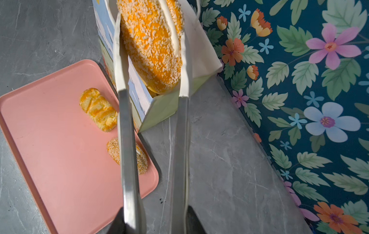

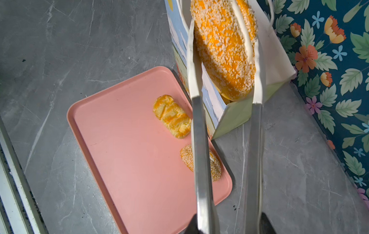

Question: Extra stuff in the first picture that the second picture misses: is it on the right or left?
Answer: Right.

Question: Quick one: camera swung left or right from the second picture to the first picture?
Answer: Right.

